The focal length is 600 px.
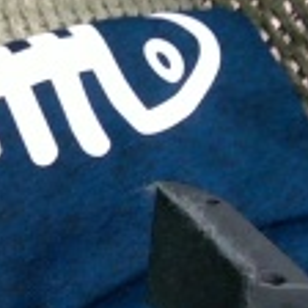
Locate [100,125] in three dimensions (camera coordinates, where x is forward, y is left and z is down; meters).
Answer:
(0.230, 0.021, -0.011)

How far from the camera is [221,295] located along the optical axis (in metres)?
0.086

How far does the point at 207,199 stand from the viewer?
104mm

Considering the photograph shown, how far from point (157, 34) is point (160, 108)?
39mm

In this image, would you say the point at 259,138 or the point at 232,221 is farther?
the point at 259,138

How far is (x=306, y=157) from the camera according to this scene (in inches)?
10.39

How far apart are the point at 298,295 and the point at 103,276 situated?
0.400 ft

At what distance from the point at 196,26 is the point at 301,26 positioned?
53 mm

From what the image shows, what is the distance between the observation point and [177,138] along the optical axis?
0.241m

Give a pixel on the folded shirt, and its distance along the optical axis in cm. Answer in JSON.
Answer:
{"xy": [97, 276], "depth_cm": 19.4}

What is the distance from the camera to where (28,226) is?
0.651 feet

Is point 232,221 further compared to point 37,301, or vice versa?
point 37,301

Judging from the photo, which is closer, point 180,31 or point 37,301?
point 37,301

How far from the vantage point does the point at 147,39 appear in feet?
0.862

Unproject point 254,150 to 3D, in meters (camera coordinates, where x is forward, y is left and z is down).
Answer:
(0.254, -0.037, -0.001)

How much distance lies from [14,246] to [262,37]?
0.536 ft

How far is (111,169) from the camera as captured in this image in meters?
0.221

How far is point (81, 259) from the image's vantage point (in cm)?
19.7
